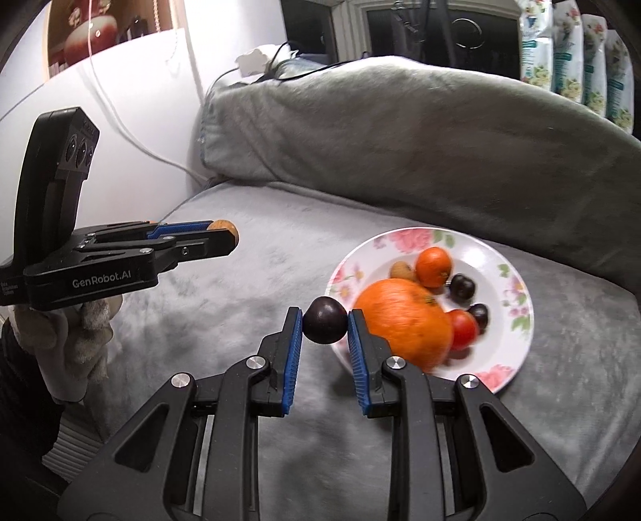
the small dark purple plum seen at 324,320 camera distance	0.119 metres
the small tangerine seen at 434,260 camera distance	0.201 metres
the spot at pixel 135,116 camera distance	0.306 metres
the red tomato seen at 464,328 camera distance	0.151 metres
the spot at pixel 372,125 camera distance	0.258 metres
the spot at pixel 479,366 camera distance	0.139 metres
